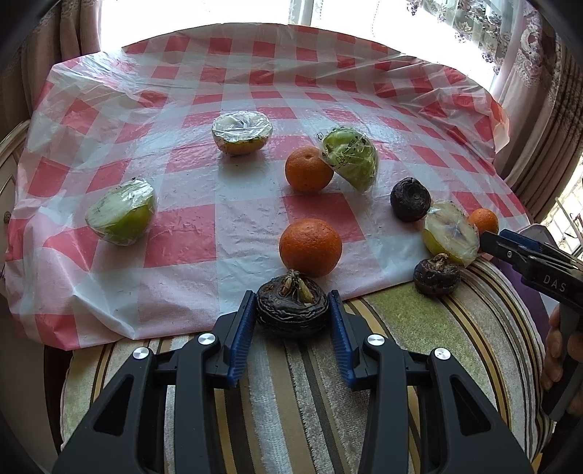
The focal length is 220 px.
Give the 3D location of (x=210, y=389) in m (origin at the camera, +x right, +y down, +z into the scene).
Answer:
(-0.026, 0.047, 0.057)

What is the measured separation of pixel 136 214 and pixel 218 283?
75 mm

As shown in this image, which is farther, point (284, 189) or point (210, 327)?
point (284, 189)

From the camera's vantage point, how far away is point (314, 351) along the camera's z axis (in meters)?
0.106

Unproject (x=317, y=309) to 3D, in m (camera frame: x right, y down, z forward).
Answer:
(0.012, 0.033, 0.107)

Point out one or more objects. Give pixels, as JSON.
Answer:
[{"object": "dark water chestnut", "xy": [290, 309]}]

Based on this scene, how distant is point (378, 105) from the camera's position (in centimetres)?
42.4

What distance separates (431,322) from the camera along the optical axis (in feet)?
0.373

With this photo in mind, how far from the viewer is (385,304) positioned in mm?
134

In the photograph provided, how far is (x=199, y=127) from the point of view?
264mm

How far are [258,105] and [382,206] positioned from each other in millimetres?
274

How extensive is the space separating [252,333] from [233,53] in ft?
1.978

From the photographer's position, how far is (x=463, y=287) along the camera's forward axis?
14.1 centimetres

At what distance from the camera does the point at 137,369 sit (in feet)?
0.173

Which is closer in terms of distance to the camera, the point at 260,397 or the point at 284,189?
the point at 260,397

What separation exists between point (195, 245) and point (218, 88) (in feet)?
1.336

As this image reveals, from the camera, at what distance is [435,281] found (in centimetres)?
12.6

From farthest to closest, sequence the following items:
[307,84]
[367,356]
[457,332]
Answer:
[307,84], [457,332], [367,356]
